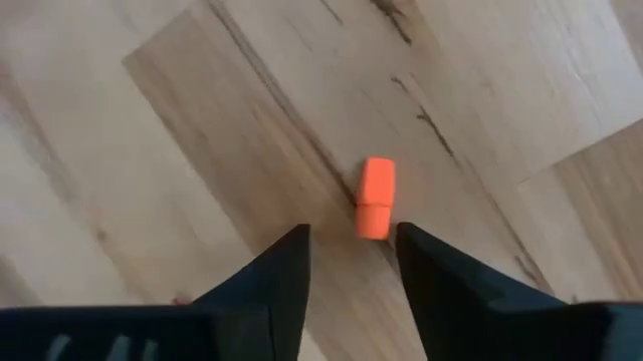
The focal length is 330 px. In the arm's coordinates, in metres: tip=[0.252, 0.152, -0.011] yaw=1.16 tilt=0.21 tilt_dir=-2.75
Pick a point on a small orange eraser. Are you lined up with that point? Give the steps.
Small orange eraser: at (375, 197)
Spot straight below the gripper: (358, 236)
Offset right in the image: about 0.004 m
Offset up in the image: about 0.015 m
Image right, in the arm's axes = (cos(yaw), sin(yaw)) = (cos(1.16), sin(1.16)) = (0.399, 0.917)
Image up, in the arm's axes = (-sin(yaw), cos(yaw)) = (-0.917, 0.399)
Move = offset right * image right + offset up * image up = 0.004 * (0.399, 0.917) + 0.015 * (-0.917, 0.399) = (-0.012, 0.010) m
New position = tip + move = (0.252, 0.152) + (-0.012, 0.010) = (0.240, 0.162) m
Length of the move = sqrt((-0.012)^2 + 0.010^2) = 0.016 m
Lined up (within 0.02 m)? 0.016 < 0.02, so yes
